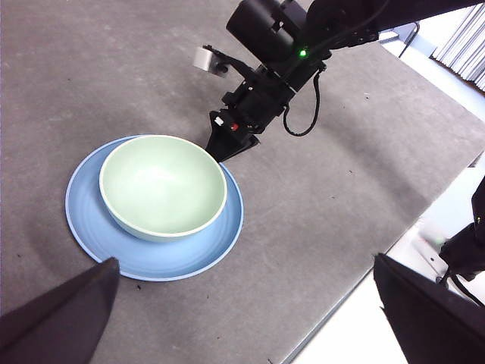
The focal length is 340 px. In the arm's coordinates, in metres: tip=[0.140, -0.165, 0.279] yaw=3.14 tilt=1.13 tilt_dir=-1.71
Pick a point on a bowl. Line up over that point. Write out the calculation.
Bowl: at (164, 187)
Spot straight below the gripper: below the picture
Error right in the picture ≈ -0.048 m
Error up in the picture ≈ 0.232 m
Picture right, in the arm's axes = (cos(yaw), sin(yaw)) = (cos(3.14), sin(3.14)) = (-1.000, 0.002)
Picture up, in the arm's axes = (-sin(yaw), cos(yaw)) = (-0.002, -1.000)
Move = error right × picture right + error up × picture up = -0.048 × (-1.000, 0.002) + 0.232 × (-0.002, -1.000) = (0.048, -0.232) m
Target = tip + move = (0.140, -0.165) + (0.048, -0.232) = (0.188, -0.397) m
Length of the move = √(0.048² + (-0.232)²) = 0.237 m
Lined up before the move (within 0.02 m)? 0.237 ≥ 0.02, so no
